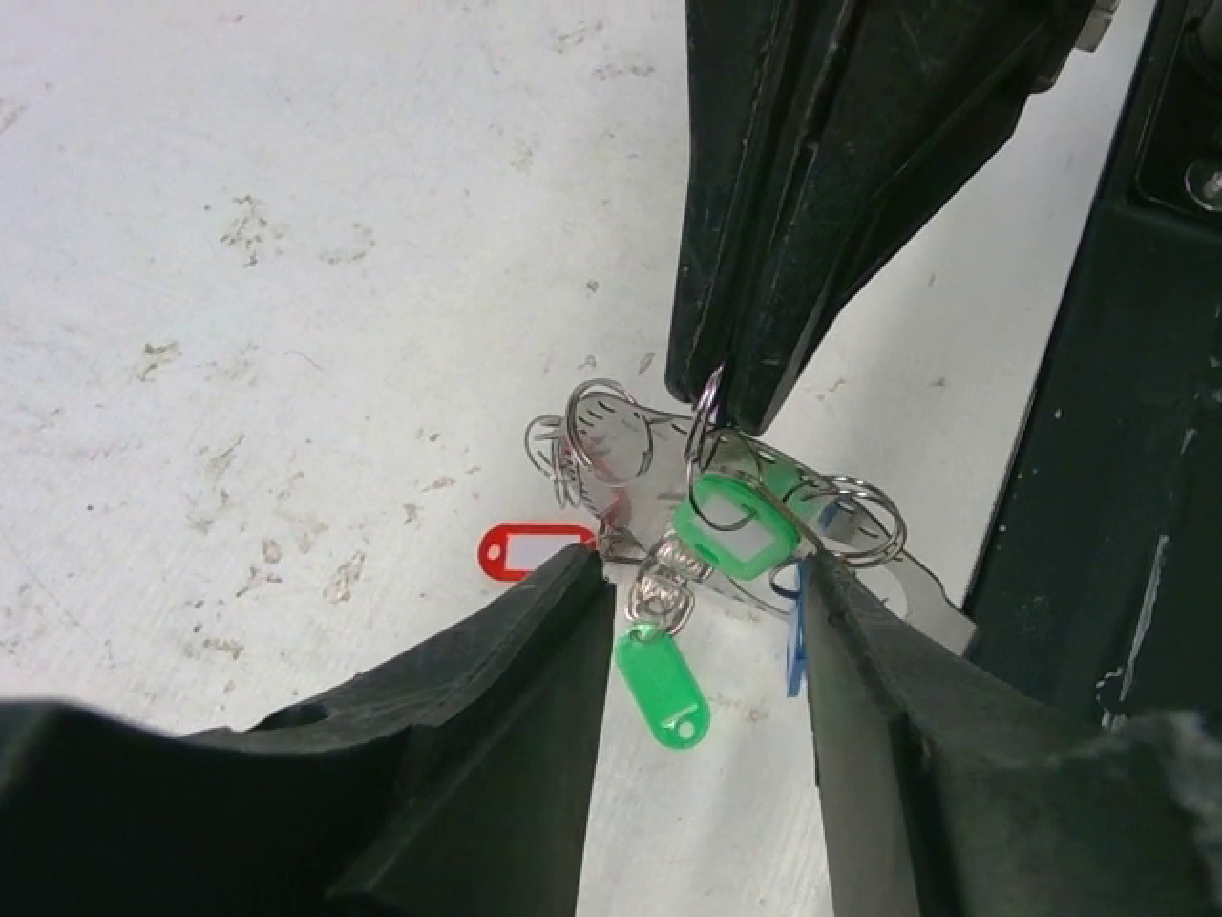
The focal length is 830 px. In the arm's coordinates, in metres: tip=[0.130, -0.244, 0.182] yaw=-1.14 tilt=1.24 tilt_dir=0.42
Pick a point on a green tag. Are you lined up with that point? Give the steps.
Green tag: at (652, 663)
Going straight down, the gripper lands at: (700, 567)
Gap right in the image: about -0.018 m
Gap up in the image: about 0.003 m
Image right, in the arm's axes = (cos(yaw), sin(yaw)) = (cos(-1.14), sin(-1.14)) = (0.418, -0.909)
Image up, in the arm's axes = (-sin(yaw), cos(yaw)) = (0.909, 0.418)
Move = gap right * image right + gap up * image up = -0.018 * (0.418, -0.909) + 0.003 * (0.909, 0.418) = (-0.005, 0.018) m
Target = tip + move = (0.130, -0.244) + (-0.005, 0.018) = (0.125, -0.226) m
Distance to move = sqrt((-0.005)^2 + 0.018^2) = 0.019 m
Lined up (within 0.02 m)? 0.019 < 0.02, so yes
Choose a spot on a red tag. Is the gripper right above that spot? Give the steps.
Red tag: at (522, 543)
Going straight down, the gripper lands at: (700, 567)
Gap right in the image: about -0.072 m
Gap up in the image: about 0.049 m
Image right, in the arm's axes = (cos(yaw), sin(yaw)) = (cos(-1.14), sin(-1.14)) = (0.418, -0.909)
Image up, in the arm's axes = (-sin(yaw), cos(yaw)) = (0.909, 0.418)
Move = gap right * image right + gap up * image up = -0.072 * (0.418, -0.909) + 0.049 * (0.909, 0.418) = (0.014, 0.086) m
Target = tip + move = (0.130, -0.244) + (0.014, 0.086) = (0.144, -0.158) m
Distance to move = sqrt(0.014^2 + 0.086^2) = 0.087 m
Lined up (within 0.02 m)? 0.087 >= 0.02, so no
